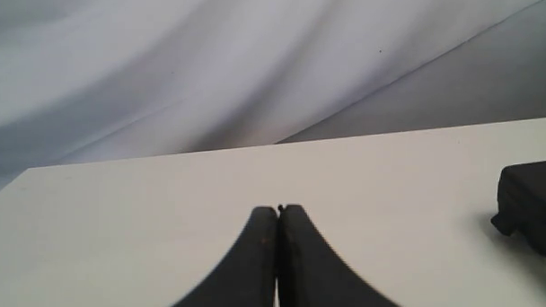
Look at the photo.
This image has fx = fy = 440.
fingertip-to-case at pixel [535, 203] lateral offset: 0.233m to the right
the case at pixel [535, 203] ahead of fingertips along the gripper's pointing direction: 0.254m
